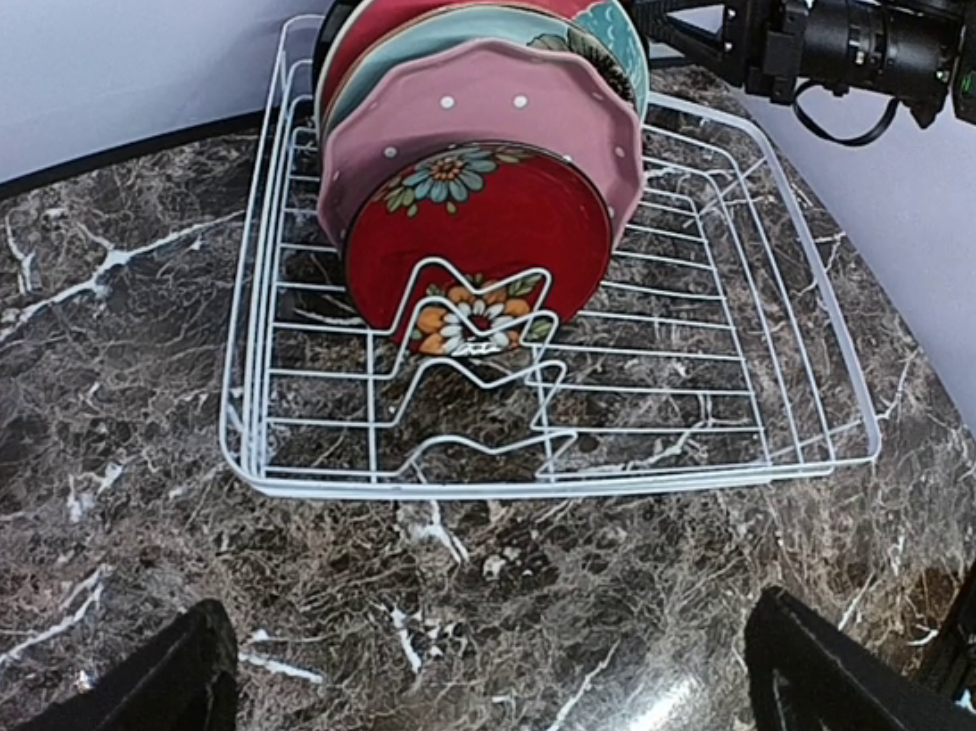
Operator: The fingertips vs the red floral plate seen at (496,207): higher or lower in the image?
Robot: lower
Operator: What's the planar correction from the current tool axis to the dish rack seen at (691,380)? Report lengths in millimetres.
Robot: right 166 mm, down 153 mm
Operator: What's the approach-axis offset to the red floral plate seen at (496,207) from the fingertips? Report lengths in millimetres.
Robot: 269 mm
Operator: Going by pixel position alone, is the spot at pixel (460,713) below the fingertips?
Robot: yes
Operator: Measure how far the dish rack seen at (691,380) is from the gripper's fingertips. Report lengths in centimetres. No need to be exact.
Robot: 41 cm
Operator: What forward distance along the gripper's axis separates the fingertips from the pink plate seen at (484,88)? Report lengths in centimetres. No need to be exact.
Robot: 28 cm
